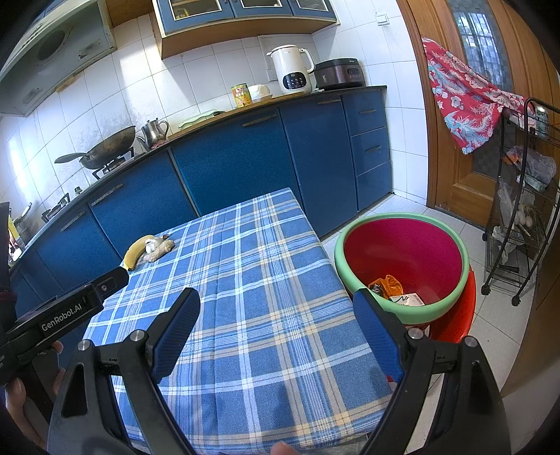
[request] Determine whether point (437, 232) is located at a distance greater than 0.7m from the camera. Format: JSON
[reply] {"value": false}
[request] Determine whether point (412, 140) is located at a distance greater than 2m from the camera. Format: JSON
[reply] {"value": false}
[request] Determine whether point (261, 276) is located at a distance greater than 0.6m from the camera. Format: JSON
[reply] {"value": false}
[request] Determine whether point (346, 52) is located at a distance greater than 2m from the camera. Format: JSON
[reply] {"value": false}
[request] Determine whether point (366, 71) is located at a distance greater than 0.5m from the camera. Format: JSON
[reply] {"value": true}
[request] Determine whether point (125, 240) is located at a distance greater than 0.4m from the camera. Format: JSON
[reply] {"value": true}
